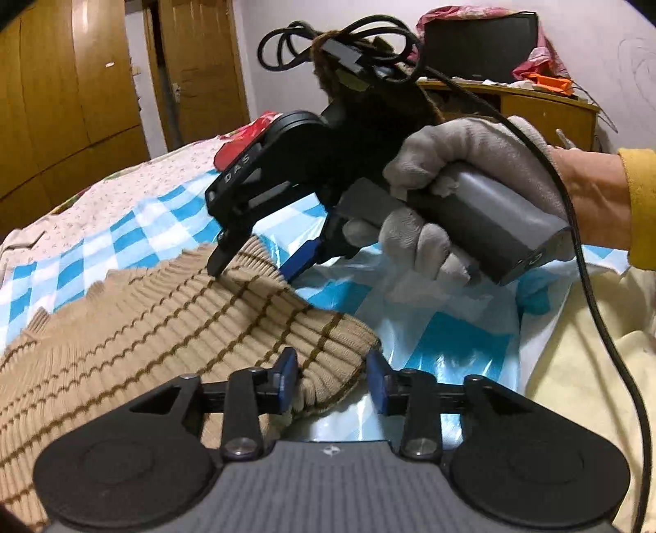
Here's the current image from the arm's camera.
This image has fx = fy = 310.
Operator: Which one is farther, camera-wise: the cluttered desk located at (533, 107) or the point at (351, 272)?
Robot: The cluttered desk located at (533, 107) is farther.
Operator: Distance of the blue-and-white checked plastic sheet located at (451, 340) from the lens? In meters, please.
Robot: I'd say 0.162m.
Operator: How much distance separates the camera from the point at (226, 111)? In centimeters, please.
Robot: It's 243.5cm away.
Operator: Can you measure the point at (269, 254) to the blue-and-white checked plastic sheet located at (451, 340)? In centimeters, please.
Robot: It's about 17.7cm.
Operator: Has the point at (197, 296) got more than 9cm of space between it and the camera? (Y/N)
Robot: Y.
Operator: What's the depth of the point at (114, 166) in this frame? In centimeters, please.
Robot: 160.6cm from the camera.
